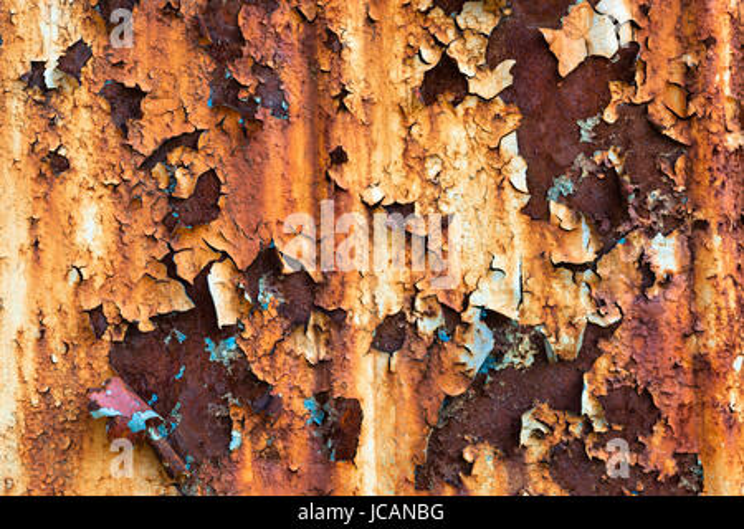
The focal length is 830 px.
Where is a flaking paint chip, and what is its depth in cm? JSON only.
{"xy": [491, 80], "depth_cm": 36.1}
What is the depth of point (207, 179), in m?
0.359
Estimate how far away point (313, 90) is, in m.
0.364
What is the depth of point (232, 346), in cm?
36.0
